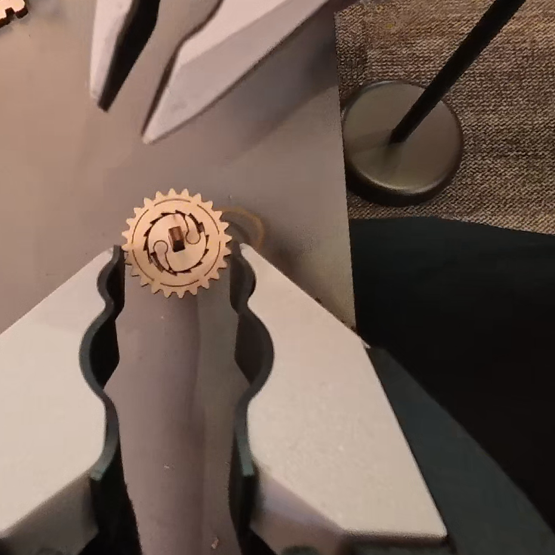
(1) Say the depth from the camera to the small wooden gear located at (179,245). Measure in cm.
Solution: 14.9 centimeters
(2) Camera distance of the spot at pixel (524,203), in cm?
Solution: 100.1 centimeters
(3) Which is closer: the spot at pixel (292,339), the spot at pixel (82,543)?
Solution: the spot at pixel (82,543)
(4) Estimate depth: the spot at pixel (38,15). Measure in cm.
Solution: 19.2 centimeters
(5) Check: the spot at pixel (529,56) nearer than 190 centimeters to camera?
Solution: yep
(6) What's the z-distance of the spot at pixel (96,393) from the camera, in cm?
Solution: 7.8 centimeters
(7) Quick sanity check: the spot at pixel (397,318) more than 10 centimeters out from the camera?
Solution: yep
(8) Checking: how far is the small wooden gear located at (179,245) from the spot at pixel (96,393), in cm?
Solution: 7.7 centimeters
